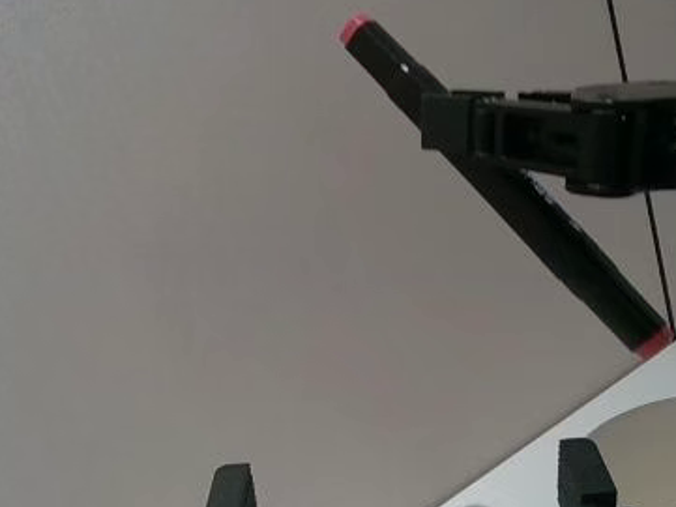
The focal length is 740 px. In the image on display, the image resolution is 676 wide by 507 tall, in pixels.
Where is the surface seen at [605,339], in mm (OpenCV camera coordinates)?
(171, 55, 464)

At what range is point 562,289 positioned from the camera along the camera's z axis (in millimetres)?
441

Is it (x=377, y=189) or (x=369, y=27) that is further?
(x=377, y=189)

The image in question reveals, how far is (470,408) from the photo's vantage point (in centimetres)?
42.0

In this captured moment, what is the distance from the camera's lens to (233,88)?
13.07 inches

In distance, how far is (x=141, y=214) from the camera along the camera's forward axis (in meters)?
0.32

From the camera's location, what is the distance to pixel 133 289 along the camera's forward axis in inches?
12.72

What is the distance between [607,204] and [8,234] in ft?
1.10

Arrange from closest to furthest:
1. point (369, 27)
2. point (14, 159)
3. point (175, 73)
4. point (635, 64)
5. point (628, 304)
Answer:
point (628, 304), point (369, 27), point (14, 159), point (175, 73), point (635, 64)

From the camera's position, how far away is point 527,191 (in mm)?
228

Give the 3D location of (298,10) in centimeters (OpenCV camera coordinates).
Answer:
(-1.8, -11.3, 34.1)

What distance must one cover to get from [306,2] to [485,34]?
0.347ft

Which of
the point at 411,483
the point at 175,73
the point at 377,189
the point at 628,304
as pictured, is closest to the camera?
the point at 628,304

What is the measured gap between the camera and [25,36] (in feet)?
0.95

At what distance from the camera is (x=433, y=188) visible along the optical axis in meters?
0.39

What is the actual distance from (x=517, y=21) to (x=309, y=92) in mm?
134

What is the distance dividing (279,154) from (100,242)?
90mm

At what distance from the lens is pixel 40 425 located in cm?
31.2

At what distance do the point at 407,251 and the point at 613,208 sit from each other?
153 millimetres

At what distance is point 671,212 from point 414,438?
0.760 feet

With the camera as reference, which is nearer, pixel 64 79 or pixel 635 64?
pixel 64 79

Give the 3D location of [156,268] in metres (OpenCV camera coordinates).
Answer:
(-0.079, 0.006, 0.327)
